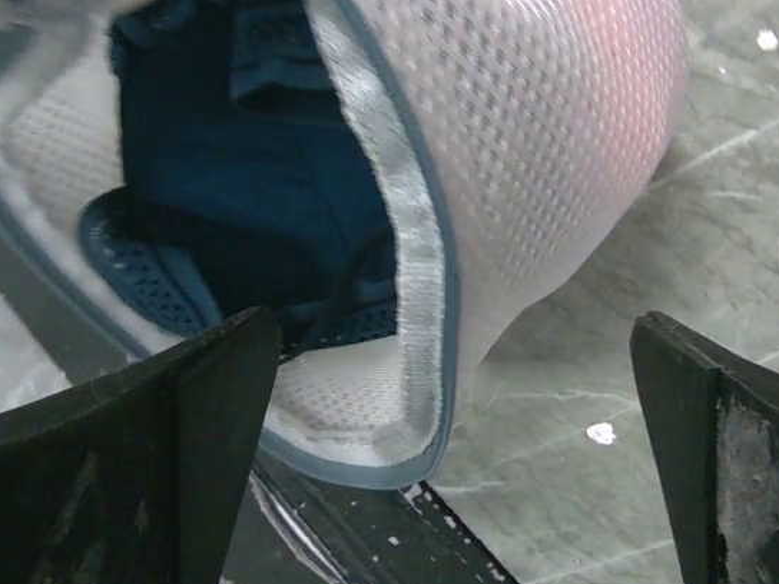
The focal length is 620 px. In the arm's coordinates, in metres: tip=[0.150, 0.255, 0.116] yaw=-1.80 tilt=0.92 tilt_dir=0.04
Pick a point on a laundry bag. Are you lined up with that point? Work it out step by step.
Laundry bag: at (490, 29)
Spot straight below the gripper: (556, 295)
Offset right in the image ~ 0.024 m, ignoring height (the point only appears left of the landing spot because of the viewpoint)
Offset up in the image ~ 0.054 m
Image right, in the arm's axes = (cos(yaw), sin(yaw)) = (cos(-1.80), sin(-1.80)) = (-0.227, -0.974)
Image up, in the arm's axes = (-sin(yaw), cos(yaw)) = (0.974, -0.227)
Move = offset right * image right + offset up * image up = 0.024 * (-0.227, -0.974) + 0.054 * (0.974, -0.227) = (0.047, -0.036) m
New position = tip + move = (0.150, 0.255) + (0.047, -0.036) = (0.197, 0.219) m
Distance to move = sqrt(0.047**2 + (-0.036)**2) = 0.059 m
Lined up (within 0.02 m)? 0.059 >= 0.02, so no
